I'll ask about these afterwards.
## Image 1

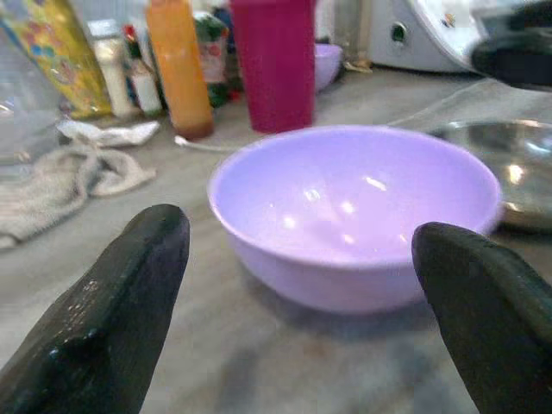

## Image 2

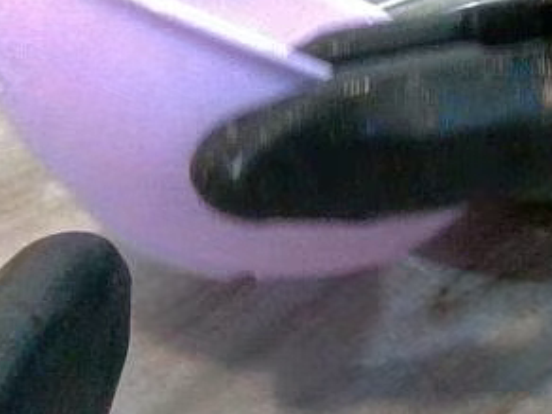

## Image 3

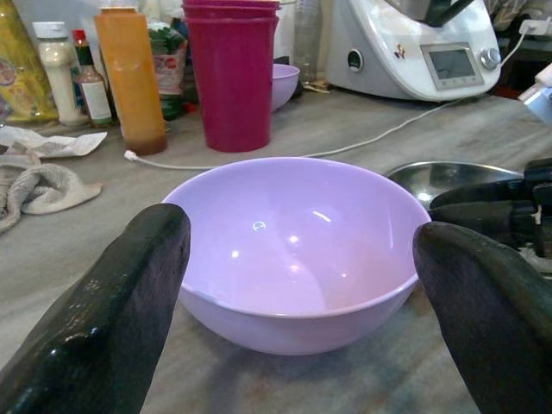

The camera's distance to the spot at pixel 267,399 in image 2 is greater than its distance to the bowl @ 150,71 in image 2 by 5.0 centimetres.
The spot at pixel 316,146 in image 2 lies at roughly 12.1 centimetres from the camera.
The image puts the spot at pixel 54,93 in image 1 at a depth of 50.3 centimetres.
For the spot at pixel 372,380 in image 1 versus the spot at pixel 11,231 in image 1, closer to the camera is the spot at pixel 372,380 in image 1.
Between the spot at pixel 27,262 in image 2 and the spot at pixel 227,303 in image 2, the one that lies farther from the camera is the spot at pixel 227,303 in image 2.
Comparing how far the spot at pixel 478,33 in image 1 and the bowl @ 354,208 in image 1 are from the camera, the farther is the spot at pixel 478,33 in image 1.
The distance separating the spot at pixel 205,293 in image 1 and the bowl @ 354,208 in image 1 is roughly 11.4 centimetres.
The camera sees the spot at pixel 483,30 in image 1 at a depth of 52.7 centimetres.
